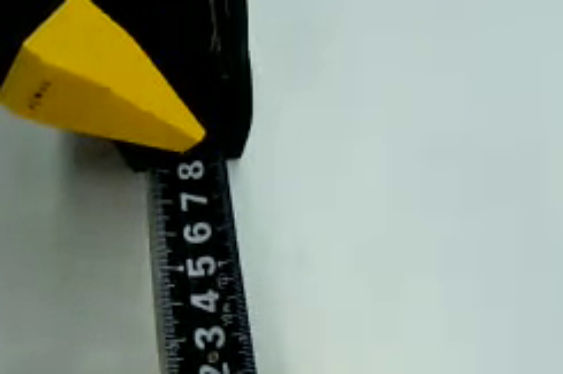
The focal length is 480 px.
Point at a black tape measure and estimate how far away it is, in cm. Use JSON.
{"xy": [207, 356], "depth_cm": 11.5}
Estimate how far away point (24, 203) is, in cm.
15.6
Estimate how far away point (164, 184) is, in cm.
14.1
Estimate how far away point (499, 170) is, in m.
0.151
